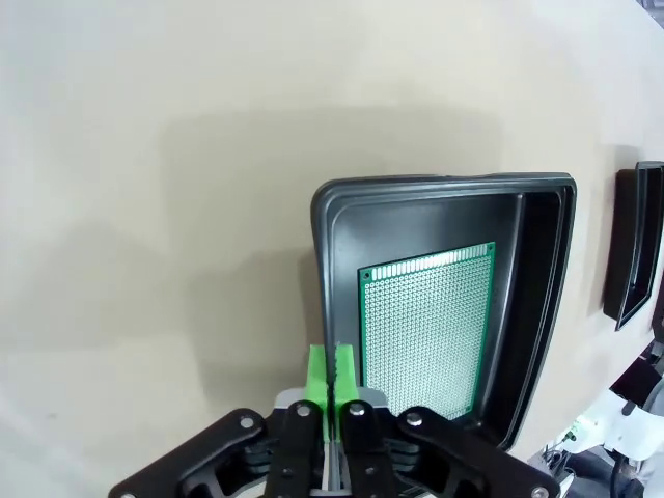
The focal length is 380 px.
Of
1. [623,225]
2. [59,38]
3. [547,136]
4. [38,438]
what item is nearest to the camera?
[59,38]

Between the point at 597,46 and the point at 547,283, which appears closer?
the point at 547,283

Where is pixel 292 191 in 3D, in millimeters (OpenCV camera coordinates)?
(-19, -29, 171)

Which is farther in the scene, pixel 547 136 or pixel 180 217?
pixel 547 136

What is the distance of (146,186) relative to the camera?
143 mm

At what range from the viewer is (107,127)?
12.9 cm

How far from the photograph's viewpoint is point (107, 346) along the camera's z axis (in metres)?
0.150

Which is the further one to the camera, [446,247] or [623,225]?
[623,225]

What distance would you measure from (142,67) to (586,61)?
0.346 meters

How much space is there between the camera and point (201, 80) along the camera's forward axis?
14.1 cm

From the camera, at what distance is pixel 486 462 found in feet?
0.263

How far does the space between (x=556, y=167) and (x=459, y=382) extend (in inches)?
7.34

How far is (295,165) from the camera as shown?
0.169 metres

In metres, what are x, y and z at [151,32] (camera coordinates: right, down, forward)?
(-0.076, -0.094, 0.126)

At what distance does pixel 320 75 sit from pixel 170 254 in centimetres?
10.7

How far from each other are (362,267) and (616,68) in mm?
378

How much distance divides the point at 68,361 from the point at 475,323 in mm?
206

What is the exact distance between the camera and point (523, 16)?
0.206 meters

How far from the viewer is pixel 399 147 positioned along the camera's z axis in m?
0.190

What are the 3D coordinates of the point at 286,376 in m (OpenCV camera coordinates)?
(-0.025, 0.067, 0.196)

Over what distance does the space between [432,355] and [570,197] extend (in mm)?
103

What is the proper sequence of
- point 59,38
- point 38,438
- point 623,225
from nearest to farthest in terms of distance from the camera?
point 59,38 → point 38,438 → point 623,225

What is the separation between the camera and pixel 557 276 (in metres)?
0.161
